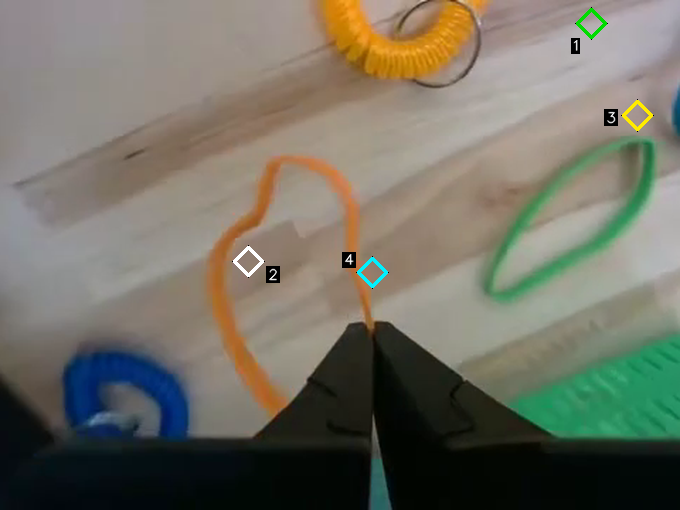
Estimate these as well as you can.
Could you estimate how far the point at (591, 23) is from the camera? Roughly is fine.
about 14 cm
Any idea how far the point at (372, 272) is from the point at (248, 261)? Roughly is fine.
about 4 cm
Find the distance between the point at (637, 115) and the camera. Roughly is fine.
about 16 cm
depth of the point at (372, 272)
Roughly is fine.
about 17 cm
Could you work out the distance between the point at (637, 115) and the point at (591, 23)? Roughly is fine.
about 4 cm
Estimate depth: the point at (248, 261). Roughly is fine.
about 16 cm
